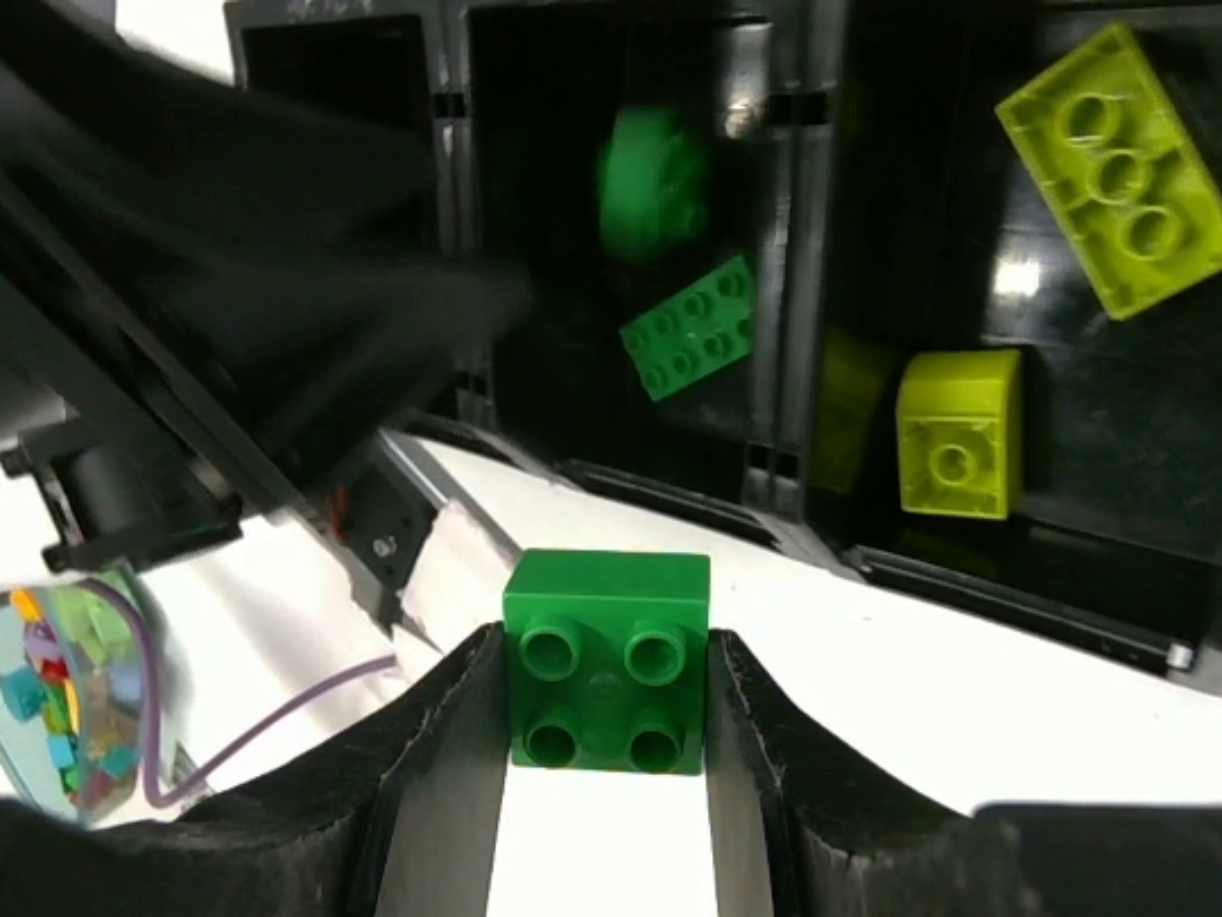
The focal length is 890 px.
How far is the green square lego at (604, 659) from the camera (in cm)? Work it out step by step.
True span ≈ 3.9 cm
Opposite edges: (600, 769), (608, 552)
Span in the image = √((608 − 600)² + (769 − 552)²) = 217 px
Depth = focal length × true span / span in the image = 890 × 3.9 / 217 = 16.0 cm
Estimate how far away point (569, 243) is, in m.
0.317
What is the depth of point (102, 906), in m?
0.042
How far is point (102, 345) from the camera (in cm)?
17.1
